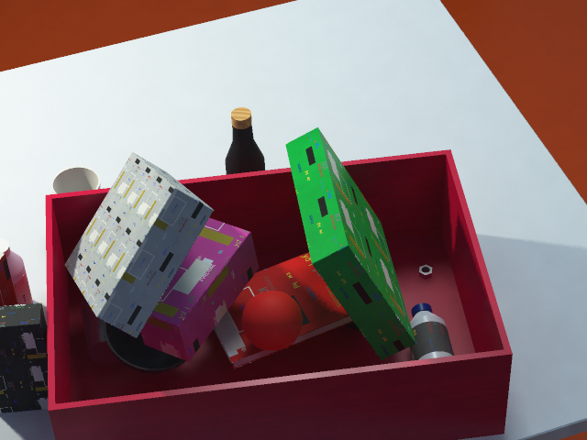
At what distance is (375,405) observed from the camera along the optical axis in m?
1.982

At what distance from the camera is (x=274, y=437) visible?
2003 millimetres

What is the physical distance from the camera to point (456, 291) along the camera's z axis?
88.50 inches

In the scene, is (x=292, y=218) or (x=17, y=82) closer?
(x=292, y=218)

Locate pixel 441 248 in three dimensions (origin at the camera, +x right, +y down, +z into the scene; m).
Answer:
(0.228, 0.045, 2.312)

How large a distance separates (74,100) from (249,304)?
0.708 meters

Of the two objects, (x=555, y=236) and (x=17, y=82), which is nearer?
(x=555, y=236)

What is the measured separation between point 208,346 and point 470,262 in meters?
0.401

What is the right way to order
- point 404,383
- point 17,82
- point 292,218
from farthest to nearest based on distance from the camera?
point 17,82
point 292,218
point 404,383

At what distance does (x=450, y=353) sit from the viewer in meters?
2.101

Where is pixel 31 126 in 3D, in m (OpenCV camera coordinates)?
(-0.446, -0.159, 2.555)

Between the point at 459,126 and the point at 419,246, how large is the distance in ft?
0.962

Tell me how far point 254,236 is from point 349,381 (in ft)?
1.362

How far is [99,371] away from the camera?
2163 millimetres

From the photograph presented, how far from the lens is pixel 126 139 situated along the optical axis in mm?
2523

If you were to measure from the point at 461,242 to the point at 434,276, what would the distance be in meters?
0.119

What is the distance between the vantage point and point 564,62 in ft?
13.498

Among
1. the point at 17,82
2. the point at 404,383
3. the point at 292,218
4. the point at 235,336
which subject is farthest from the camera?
the point at 17,82

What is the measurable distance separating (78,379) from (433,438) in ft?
1.690

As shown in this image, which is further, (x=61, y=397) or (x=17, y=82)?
(x=17, y=82)

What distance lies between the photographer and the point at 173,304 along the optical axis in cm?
201.5

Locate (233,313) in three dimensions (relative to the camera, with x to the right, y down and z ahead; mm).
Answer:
(-87, 134, 2164)

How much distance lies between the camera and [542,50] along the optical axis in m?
4.154
